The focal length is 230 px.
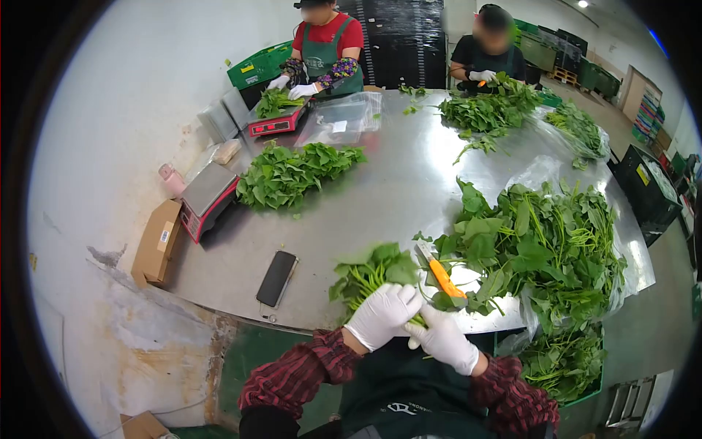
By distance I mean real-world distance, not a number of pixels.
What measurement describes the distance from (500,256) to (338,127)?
0.860 m

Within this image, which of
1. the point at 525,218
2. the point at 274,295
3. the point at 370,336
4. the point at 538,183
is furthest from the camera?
the point at 538,183

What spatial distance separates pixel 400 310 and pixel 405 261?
0.152m

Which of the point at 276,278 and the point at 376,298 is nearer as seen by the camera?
the point at 376,298

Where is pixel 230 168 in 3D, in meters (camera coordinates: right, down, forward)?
(-0.761, -0.340, 1.007)

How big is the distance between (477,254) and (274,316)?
0.553 meters

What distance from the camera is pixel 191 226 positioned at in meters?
0.706

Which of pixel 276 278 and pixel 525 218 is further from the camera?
pixel 276 278

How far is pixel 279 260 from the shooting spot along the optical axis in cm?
60.4

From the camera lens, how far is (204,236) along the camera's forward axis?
744 mm

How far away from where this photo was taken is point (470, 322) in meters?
0.470

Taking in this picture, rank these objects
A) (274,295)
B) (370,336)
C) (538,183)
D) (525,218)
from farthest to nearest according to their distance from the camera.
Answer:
(538,183)
(274,295)
(525,218)
(370,336)

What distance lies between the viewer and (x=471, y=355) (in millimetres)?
271

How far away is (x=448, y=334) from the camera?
27.9 cm

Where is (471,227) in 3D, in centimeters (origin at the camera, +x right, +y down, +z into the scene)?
(24.2, -0.9, 50.5)

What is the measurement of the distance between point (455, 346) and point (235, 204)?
0.867 metres

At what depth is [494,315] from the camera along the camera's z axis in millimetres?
468

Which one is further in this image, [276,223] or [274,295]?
[276,223]

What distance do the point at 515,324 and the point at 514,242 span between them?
21.2 centimetres

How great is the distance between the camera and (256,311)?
54.3cm

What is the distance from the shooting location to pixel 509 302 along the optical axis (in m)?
0.474

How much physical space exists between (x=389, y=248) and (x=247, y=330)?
143.6 centimetres

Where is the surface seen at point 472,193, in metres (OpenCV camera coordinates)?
(0.275, -0.102, 0.557)
